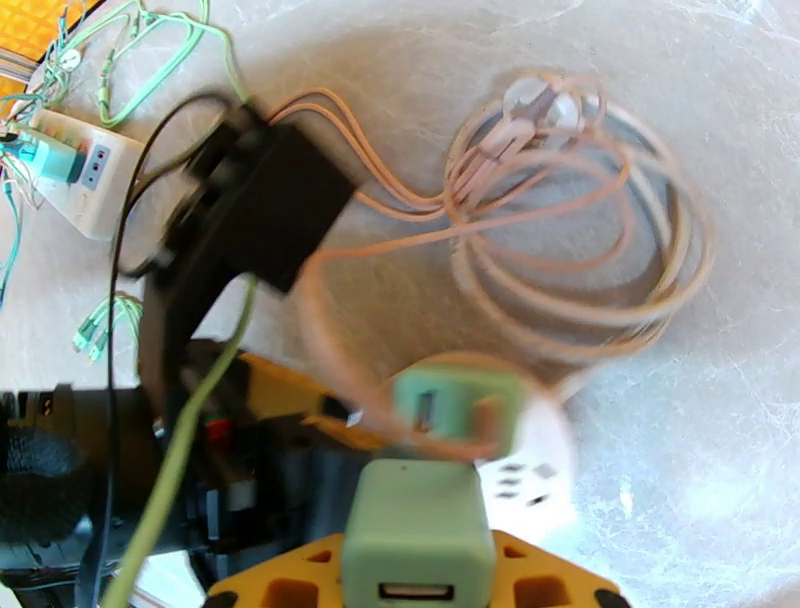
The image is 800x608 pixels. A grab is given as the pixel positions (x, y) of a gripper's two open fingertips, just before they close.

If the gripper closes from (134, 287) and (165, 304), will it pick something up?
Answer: Yes

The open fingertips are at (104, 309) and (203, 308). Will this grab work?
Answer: No

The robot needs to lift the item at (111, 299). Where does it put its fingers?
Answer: [[133, 385], [167, 226]]

